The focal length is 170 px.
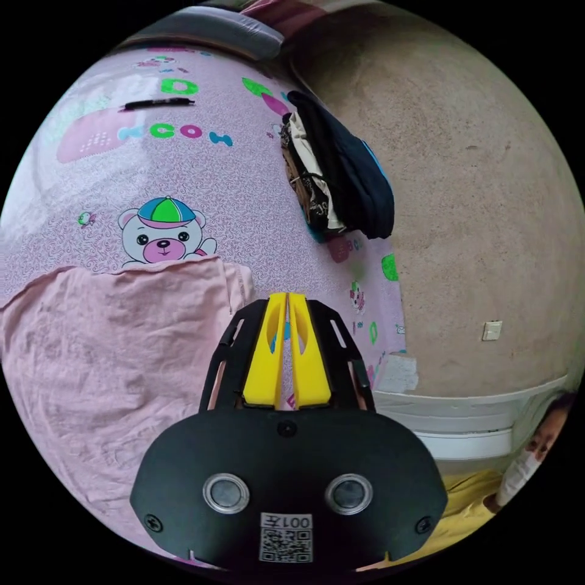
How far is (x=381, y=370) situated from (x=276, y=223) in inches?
33.38

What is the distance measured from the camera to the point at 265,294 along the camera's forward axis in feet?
0.93

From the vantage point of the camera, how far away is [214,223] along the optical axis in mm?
224

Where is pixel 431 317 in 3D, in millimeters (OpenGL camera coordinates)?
(656, -103, -677)

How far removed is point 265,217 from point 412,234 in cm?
66.4

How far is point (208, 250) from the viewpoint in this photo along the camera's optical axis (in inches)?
8.43

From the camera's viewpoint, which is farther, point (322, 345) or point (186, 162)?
point (186, 162)

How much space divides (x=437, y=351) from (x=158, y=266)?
1.10 m

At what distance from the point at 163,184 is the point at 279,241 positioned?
8.93 inches

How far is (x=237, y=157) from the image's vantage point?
261 mm

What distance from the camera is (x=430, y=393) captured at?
0.77m

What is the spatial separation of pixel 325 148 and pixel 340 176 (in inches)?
2.93

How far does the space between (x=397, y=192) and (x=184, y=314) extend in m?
0.86

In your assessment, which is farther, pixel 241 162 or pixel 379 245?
pixel 379 245

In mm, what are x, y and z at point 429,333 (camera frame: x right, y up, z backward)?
(674, -184, -702)

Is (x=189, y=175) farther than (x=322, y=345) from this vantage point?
Yes

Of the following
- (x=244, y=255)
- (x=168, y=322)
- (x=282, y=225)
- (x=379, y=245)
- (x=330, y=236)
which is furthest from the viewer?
(x=379, y=245)

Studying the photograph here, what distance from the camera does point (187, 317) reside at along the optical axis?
18.2cm

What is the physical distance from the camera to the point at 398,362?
0.86 metres

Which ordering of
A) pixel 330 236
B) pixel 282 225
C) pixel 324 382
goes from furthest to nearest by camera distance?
pixel 330 236, pixel 282 225, pixel 324 382

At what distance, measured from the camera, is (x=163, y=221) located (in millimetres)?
165

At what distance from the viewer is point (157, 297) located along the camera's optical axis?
0.16m

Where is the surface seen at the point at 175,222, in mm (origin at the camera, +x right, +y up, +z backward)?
(-159, 98, -178)
